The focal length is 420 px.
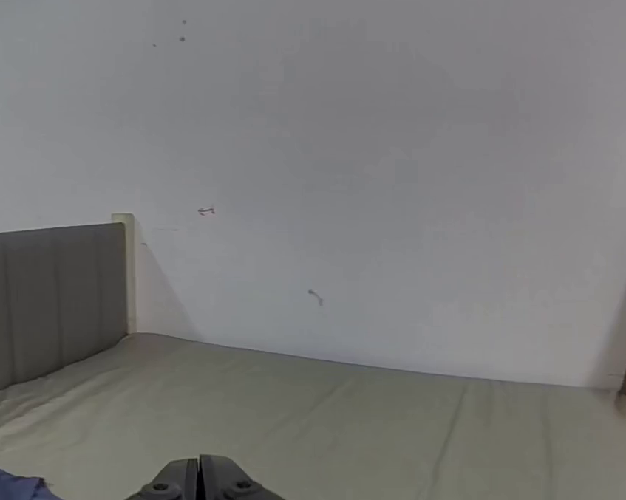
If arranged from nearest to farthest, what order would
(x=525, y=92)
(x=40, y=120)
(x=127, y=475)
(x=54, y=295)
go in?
1. (x=127, y=475)
2. (x=54, y=295)
3. (x=525, y=92)
4. (x=40, y=120)

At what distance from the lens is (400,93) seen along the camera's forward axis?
105.2cm

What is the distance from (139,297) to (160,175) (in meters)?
0.405

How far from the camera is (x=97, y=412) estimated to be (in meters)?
0.701

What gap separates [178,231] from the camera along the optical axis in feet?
4.028

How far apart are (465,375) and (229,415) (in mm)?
646

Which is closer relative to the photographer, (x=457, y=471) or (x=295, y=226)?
(x=457, y=471)

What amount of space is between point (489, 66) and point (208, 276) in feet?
3.225

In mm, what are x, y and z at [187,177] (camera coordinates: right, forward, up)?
(-368, 1206, 221)

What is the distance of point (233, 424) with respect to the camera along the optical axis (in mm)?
733

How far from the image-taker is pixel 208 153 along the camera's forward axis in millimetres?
1185

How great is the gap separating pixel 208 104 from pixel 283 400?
85.0cm

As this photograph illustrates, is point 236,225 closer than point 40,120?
Yes

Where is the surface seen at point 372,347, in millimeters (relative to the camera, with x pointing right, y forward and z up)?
(167, 1127, -260)

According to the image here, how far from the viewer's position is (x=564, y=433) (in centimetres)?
74.6

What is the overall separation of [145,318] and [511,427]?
110.2cm

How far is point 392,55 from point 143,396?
1.033 meters

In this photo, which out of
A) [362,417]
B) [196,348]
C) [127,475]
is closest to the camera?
[127,475]

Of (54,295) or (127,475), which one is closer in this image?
(127,475)

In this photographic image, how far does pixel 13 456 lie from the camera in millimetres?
500

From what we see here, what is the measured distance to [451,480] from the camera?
59.7 cm

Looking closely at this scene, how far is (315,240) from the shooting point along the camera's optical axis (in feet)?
3.742

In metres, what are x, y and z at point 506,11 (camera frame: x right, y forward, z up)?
(0.547, 0.954, 0.621)
